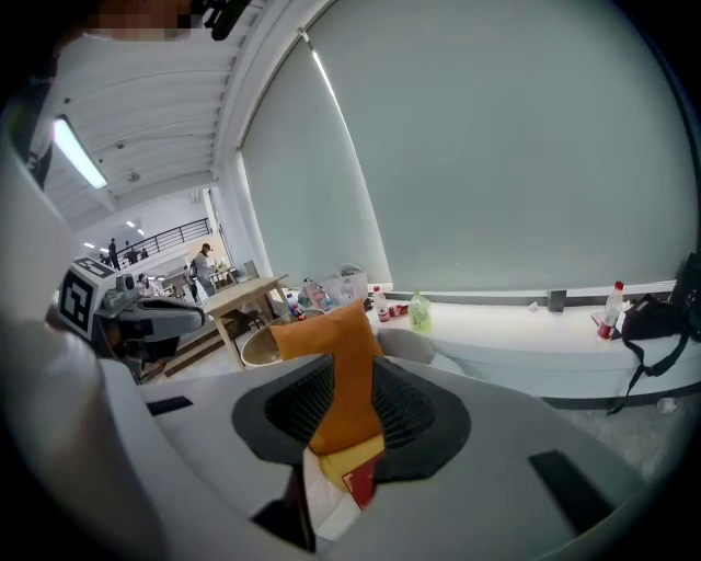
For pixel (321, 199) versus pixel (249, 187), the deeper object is pixel (249, 187).
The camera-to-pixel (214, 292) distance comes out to 275 centimeters.
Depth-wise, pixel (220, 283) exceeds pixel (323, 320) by 250 centimeters.
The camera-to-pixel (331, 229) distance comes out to 118 centimeters.
